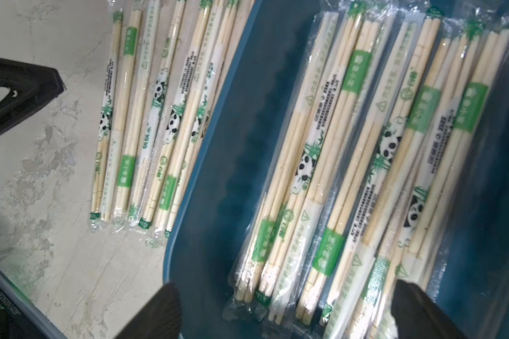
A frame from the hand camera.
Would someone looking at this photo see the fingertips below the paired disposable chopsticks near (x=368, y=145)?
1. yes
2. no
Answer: 1
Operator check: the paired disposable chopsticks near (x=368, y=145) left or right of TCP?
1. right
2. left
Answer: 1
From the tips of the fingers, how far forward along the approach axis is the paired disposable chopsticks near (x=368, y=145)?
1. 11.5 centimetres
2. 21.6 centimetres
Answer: 1
